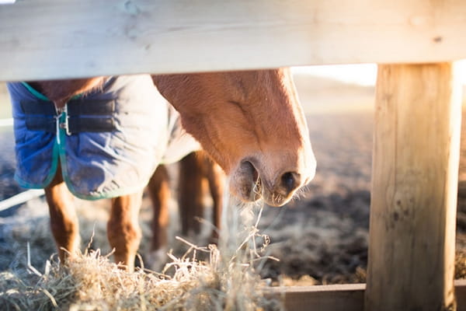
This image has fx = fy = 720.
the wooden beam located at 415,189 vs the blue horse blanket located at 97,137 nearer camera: The wooden beam
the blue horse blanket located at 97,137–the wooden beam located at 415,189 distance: 43in
